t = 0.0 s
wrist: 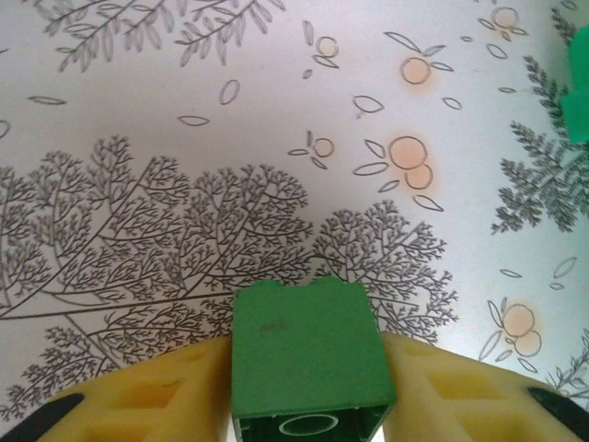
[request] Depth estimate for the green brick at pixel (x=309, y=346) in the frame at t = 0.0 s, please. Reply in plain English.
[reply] Depth: 0.076 m.
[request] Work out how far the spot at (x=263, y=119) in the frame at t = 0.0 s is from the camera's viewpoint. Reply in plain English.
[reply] 0.098 m or so.
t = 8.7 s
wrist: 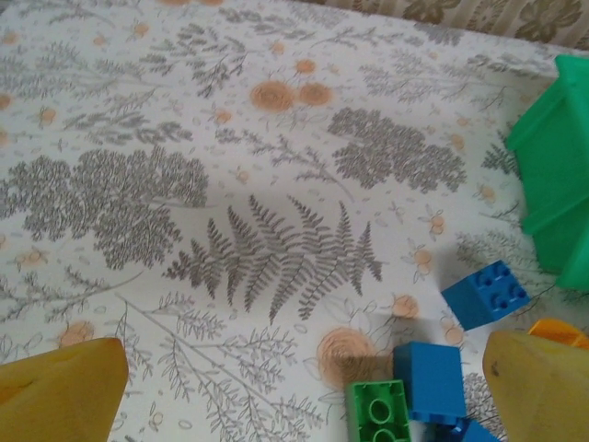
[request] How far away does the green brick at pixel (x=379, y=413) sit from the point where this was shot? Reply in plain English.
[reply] Around 0.212 m.
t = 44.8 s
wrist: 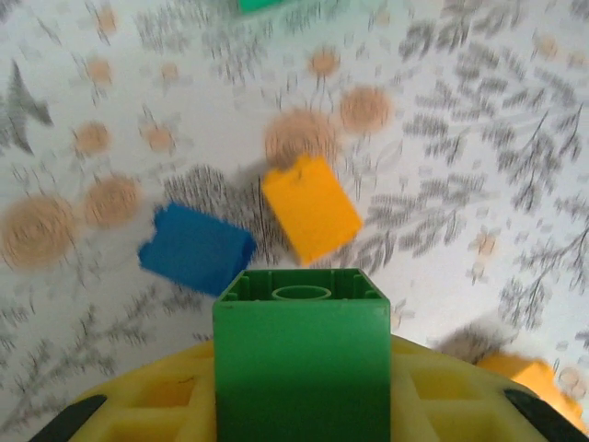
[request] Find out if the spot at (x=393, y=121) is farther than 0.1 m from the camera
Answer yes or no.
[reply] Yes
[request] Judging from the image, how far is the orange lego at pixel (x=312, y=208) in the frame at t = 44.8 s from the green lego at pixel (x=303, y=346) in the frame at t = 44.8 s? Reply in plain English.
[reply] I'd say 0.098 m.
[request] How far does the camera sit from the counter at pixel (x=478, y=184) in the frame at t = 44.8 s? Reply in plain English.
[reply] Roughly 0.193 m from the viewpoint.
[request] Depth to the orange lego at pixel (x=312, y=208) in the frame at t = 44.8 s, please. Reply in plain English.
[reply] About 0.157 m.
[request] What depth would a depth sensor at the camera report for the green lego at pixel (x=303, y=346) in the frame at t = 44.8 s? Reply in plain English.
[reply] Around 0.063 m.
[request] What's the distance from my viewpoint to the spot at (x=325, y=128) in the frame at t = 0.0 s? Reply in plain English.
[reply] Roughly 0.100 m.
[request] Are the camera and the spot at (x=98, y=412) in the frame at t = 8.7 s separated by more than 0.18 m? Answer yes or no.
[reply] No
